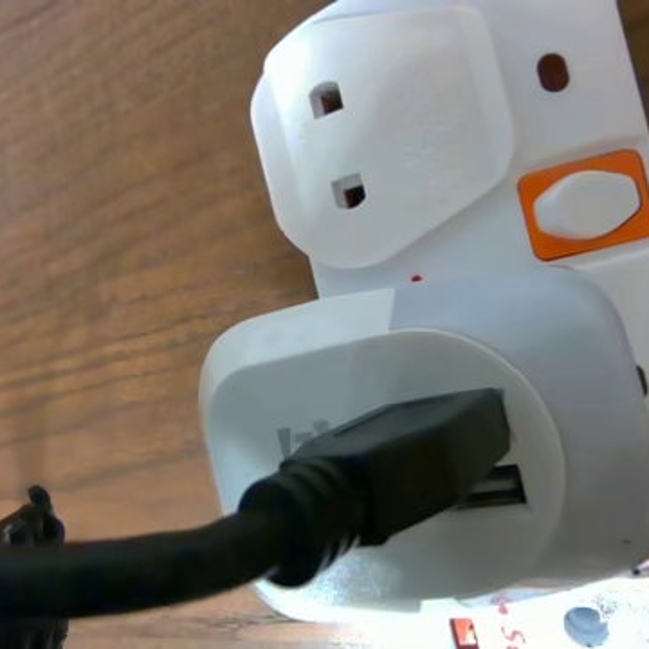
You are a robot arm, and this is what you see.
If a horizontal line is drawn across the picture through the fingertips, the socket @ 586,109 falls above it.
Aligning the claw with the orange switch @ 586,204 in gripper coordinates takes 4.3 cm to the right and 4.8 cm up.
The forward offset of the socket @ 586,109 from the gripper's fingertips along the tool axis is 3.4 cm.
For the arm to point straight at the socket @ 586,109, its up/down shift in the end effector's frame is 6.3 cm up.
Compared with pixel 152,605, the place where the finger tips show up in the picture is higher.
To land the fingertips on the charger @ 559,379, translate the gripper 2.8 cm to the right, 3.4 cm up and 0.8 cm back.
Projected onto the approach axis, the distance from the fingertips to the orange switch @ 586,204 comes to 2.8 cm.
